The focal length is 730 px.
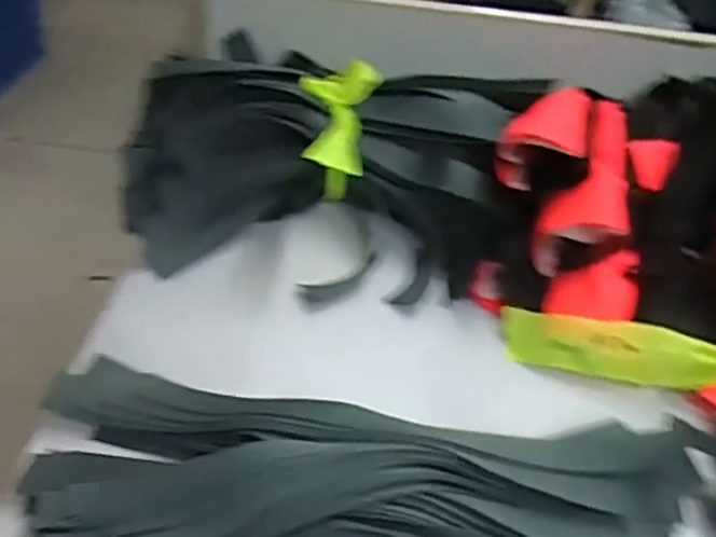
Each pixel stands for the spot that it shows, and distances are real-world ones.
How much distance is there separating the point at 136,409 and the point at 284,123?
0.344 metres

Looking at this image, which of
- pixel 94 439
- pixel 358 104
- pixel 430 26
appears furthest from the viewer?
pixel 430 26

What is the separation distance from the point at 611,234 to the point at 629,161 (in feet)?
0.418

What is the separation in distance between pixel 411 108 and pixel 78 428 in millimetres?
476

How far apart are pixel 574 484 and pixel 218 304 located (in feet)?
1.199

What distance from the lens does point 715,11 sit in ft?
6.947

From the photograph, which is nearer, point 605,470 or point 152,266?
point 605,470

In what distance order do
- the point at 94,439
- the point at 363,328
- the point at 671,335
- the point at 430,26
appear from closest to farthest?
the point at 94,439, the point at 671,335, the point at 363,328, the point at 430,26

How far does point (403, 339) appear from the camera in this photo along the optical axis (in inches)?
27.87

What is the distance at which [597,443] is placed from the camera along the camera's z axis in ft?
1.961

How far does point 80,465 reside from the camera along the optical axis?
52.9 cm

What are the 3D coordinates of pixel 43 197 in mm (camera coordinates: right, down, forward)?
(-998, -224, 2279)

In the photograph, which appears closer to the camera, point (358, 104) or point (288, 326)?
point (288, 326)

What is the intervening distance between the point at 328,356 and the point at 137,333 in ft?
0.600

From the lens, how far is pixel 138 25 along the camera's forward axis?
8.769 feet

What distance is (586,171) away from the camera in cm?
69.8

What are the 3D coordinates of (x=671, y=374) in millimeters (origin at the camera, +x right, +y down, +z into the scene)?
(267, 91, 640)

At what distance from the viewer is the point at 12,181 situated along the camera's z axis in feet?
7.267

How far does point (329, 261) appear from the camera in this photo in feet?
2.503

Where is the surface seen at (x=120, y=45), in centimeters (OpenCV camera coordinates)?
(-88.3, -82.7, 267.9)

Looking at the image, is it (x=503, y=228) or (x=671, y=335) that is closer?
(x=671, y=335)

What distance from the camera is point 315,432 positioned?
0.577 meters

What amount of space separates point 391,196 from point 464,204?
74 millimetres
